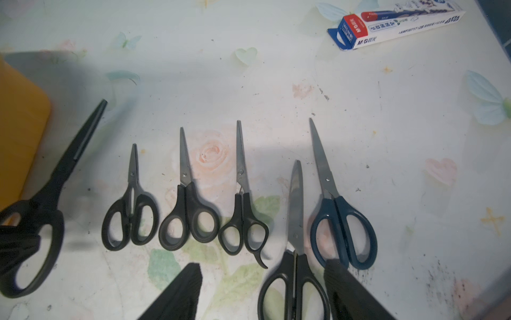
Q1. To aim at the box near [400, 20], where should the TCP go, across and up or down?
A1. Move the gripper 0.217m right and 0.149m up.

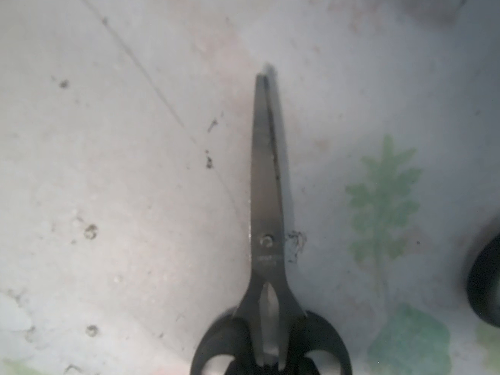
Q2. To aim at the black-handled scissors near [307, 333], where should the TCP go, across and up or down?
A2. Move the gripper 0.014m right and 0.021m up.

